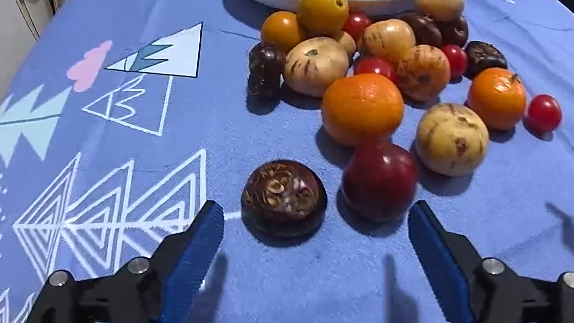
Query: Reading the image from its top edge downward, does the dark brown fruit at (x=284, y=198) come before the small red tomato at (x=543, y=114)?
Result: No
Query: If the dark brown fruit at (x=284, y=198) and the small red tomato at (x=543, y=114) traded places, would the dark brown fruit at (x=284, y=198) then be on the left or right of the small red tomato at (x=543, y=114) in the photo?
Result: Right
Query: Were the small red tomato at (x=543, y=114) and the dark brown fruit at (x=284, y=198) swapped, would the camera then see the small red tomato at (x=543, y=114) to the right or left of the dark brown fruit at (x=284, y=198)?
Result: Left
